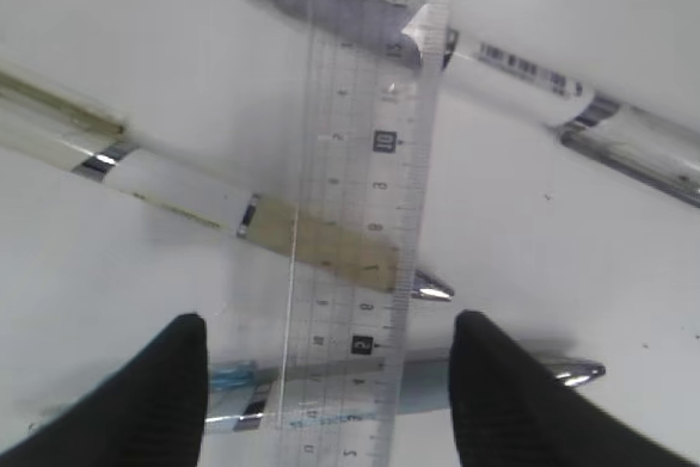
[INFO] distance, fingertips to the grey pen at (348,11): 7.2 cm
[INFO] the white pen at (192,197) offset left or right of the fingertips: Left by 3.1 cm
[INFO] approach-axis distance from the gripper tips to the white pen at (192,197): 2.3 cm
[INFO] three-part end effector move to the blue pen at (330,392): Right by 0.1 cm; down by 2.4 cm; forward by 1.8 cm
[INFO] Cam-frame TCP up/down to face the white pen at (192,197): Up
